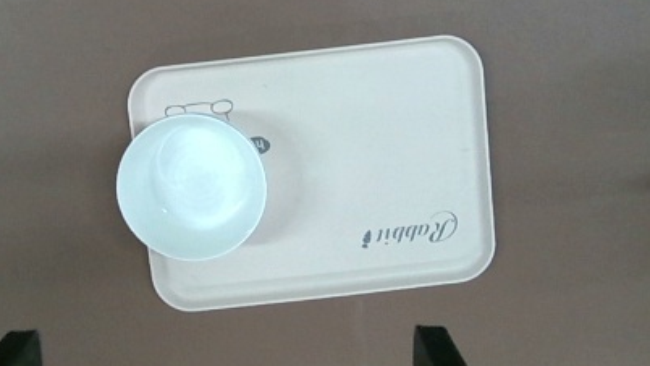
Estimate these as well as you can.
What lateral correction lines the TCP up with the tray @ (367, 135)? Right by 9.5 centimeters
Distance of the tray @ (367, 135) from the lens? 54.7 centimeters
